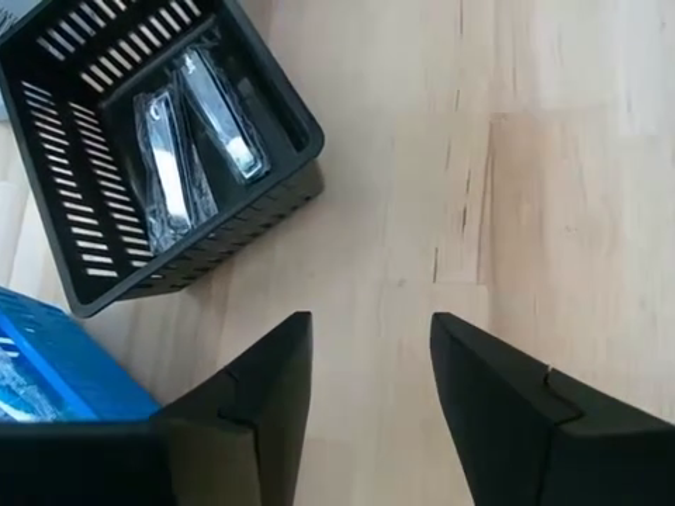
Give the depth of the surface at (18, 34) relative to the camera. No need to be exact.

Looking through the camera, the surface at (18, 34) is about 213 mm away.

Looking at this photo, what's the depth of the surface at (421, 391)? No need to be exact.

The distance between the camera and the surface at (421, 391) comes out to 174 mm.

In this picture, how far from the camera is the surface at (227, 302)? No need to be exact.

Relative to the camera, the surface at (227, 302) sits at a depth of 207 mm.

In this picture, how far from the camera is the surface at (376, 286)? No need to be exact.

The estimated depth of the surface at (376, 286) from the camera is 188 mm.

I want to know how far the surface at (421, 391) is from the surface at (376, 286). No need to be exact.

The vector from the surface at (421, 391) to the surface at (376, 286) has a length of 45 mm.

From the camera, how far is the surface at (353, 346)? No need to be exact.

The surface at (353, 346) is at a depth of 185 mm.

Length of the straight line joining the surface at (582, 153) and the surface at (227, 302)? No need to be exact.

Taking depth into account, the surface at (582, 153) and the surface at (227, 302) are 161 mm apart.

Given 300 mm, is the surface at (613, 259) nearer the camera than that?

yes

